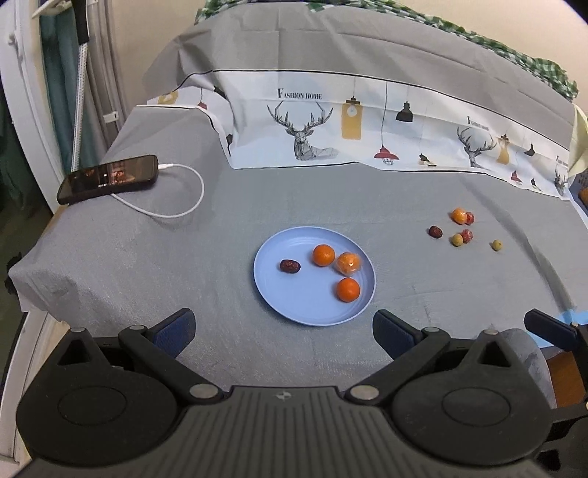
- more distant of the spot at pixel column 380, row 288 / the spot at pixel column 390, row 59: the spot at pixel column 390, row 59
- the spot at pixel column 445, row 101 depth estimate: 64.8 cm
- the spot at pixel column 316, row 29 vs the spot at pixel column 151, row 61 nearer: the spot at pixel column 316, row 29
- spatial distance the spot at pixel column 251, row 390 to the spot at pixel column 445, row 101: 90.5 cm
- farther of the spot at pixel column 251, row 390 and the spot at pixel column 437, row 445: the spot at pixel column 251, row 390
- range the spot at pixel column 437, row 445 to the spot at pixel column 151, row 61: 111.5 cm
